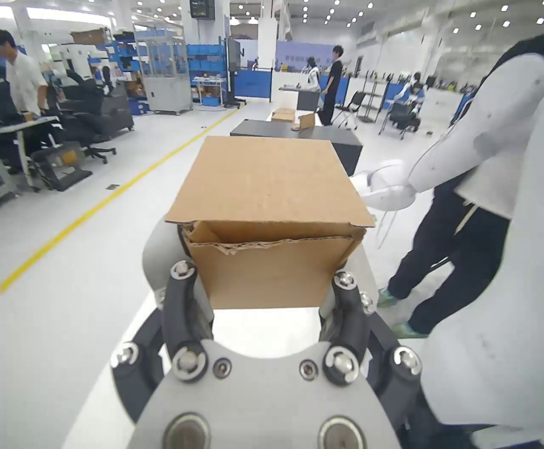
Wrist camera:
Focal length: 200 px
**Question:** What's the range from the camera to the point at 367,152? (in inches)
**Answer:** Roughly 145.3 inches from the viewpoint.

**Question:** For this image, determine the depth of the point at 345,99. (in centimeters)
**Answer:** Roughly 622.3 centimeters from the viewpoint.

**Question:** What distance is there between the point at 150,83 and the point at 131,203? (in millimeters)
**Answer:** Close to 4649 millimeters.

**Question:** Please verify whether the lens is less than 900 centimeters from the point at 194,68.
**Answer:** yes

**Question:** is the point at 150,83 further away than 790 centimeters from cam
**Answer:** no

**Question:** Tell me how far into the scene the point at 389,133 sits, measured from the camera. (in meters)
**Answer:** It's roughly 4.877 meters from the lens.

